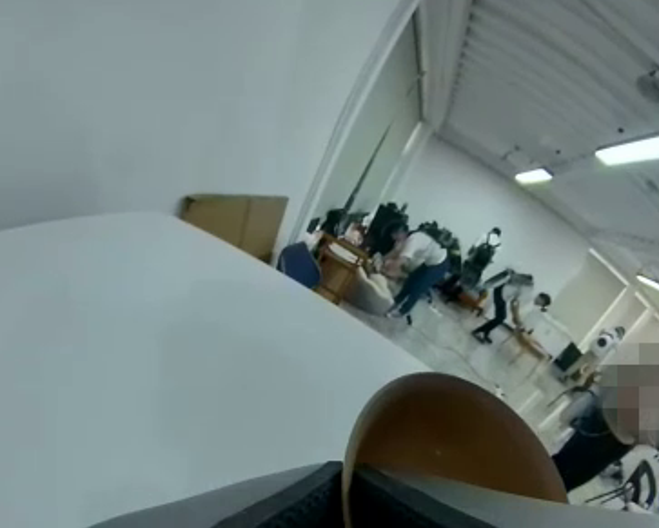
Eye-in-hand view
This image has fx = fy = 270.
[request] What distance is there between the point at column 463, row 216 and the point at column 226, row 325? Use feet. Number only.
[reply] 16.7
[request] Is the point at column 538, row 118 nearer than 5 ft to the camera or not? (Y/N)
[reply] N.
[request] From where the camera is, is the point at column 463, row 216 the more distant one compared to the point at column 418, row 351? (Y/N)
[reply] Y.
[request] From where this photo was taken, how far away is the point at column 318, row 276? Use feet. Number only.
[reply] 5.2
